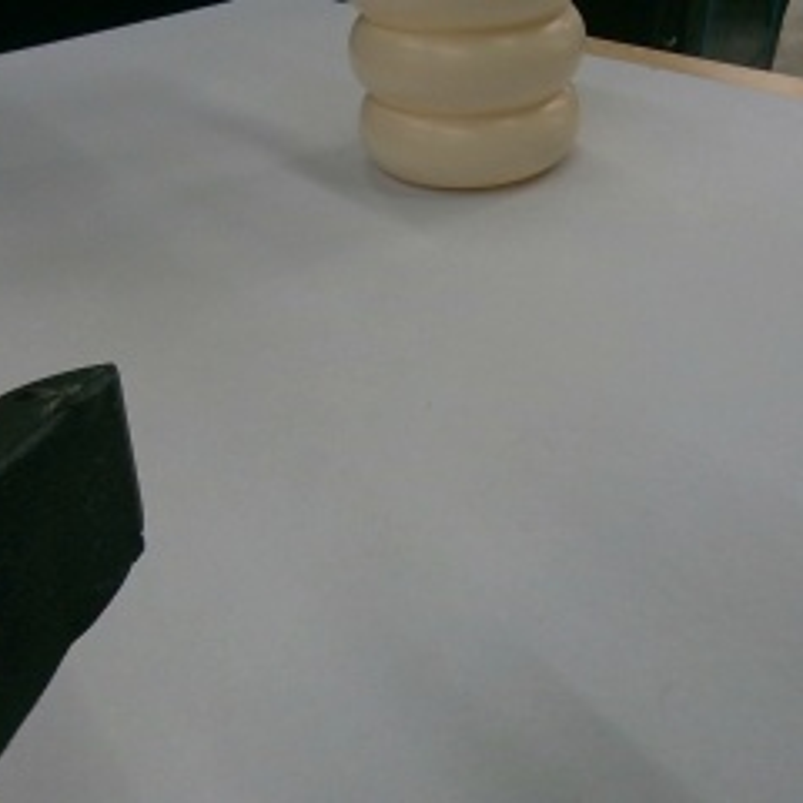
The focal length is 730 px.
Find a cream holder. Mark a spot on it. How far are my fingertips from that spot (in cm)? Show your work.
Where the fingertips would meet: at (501, 443), depth: about 11.2 cm
Cream holder: at (463, 61), depth: about 28.4 cm
Ahead = object depth - fingertip depth = 28.4 - 11.2 = 17.2 cm
Right of the fingertips: about -0.1 cm
Down from the fingertips: about -13.9 cm
Straight-line distance = sqrt(ahead^2 + right^2 + down^2) = sqrt(17.2^2 + (-0.1)^2 + (-13.9)^2) = 22.1 cm
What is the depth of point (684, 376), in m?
0.217
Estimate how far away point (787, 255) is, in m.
0.267
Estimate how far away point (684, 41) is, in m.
1.538
